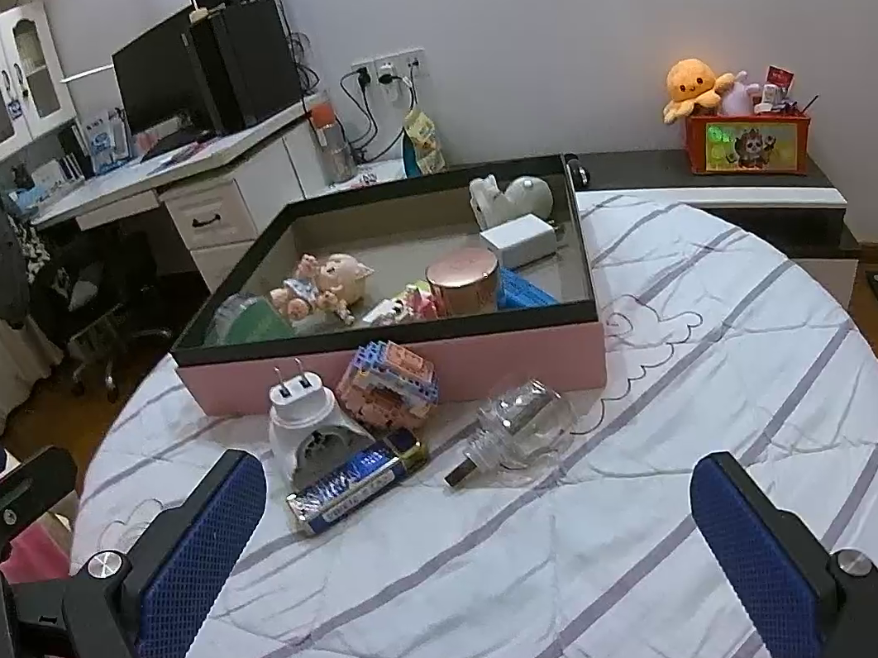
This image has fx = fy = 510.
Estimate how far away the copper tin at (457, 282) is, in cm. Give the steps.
Actual span ≈ 4.1 cm
Opposite edges: (430, 286), (498, 277)
Apparent span = √((498 − 430)² + (286 − 277)²) = 69 px
Depth = focal length × actual span / apparent span = 510 × 4.1 / 69 = 30.3 cm
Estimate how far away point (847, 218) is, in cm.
129.0
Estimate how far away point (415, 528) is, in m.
0.231
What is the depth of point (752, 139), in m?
1.079
